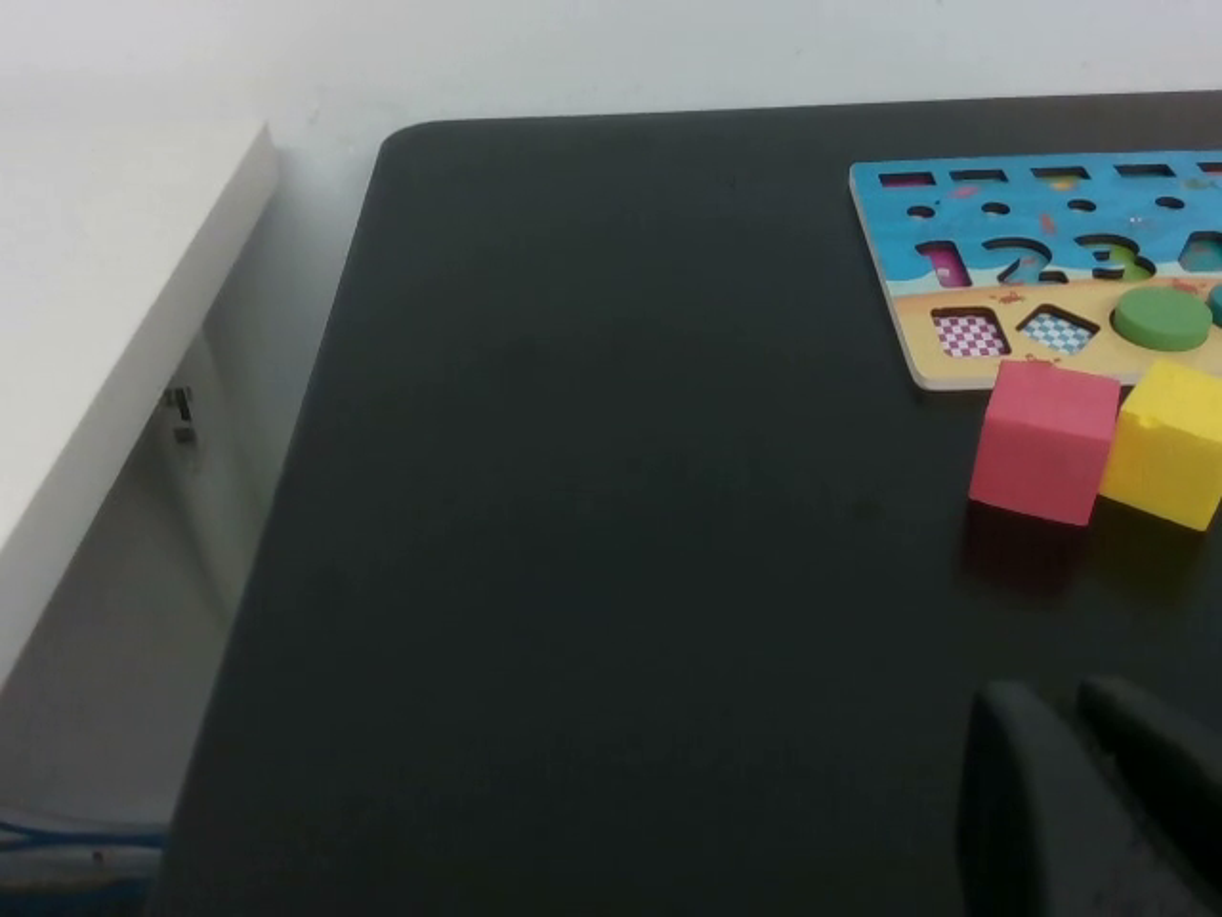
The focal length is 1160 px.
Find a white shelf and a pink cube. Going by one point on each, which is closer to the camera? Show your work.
White shelf: pixel (98, 325), depth ~ 47.8 cm
Pink cube: pixel (1041, 440), depth ~ 38.3 cm
Comparison: 38.3 < 47.8
Answer: pink cube
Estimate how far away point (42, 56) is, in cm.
62.8
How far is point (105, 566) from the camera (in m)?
0.765
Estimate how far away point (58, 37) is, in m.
0.623
